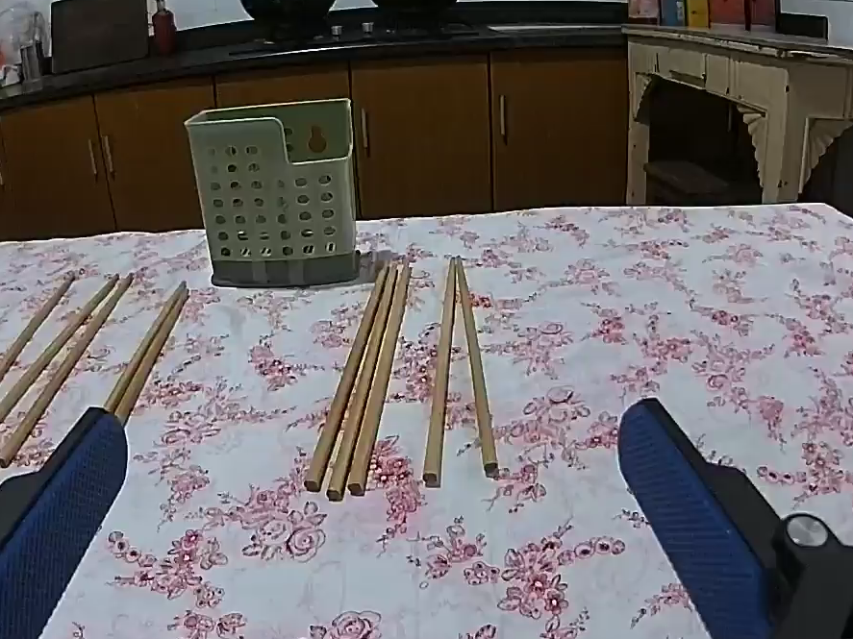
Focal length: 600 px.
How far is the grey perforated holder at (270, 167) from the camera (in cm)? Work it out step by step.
Actual size ≈ 12.8 cm
Opposite edges: (200, 203), (353, 189)
Size in pixels = √((353 − 200)² + (203 − 189)²) = 154 px
Depth = focal length × actual size ÷ size in pixels = 600 × 12.8 ÷ 154 = 49.9 cm
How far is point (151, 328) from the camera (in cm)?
42.9
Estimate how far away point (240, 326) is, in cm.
43.4
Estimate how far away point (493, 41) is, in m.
1.53
